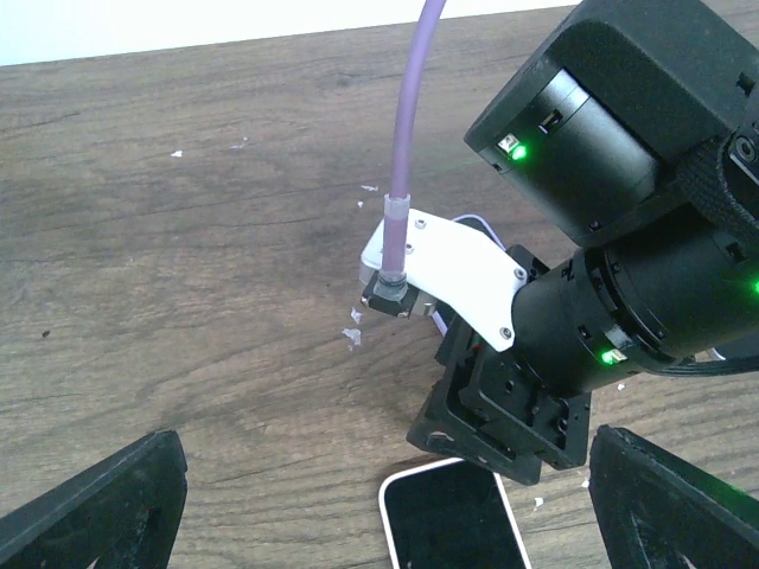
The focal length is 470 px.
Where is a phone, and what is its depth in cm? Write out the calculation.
Pixel: (444, 509)
Endpoints: (381, 513), (512, 513)
Apparent span = 512 − 381 = 131 px
Physical span ≈ 7.8 cm
Distance = focal length × physical span ÷ apparent span = 470 × 7.8 ÷ 131 = 28.0 cm
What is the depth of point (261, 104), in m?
0.463
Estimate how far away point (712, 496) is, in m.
0.063
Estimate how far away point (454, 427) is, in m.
0.202
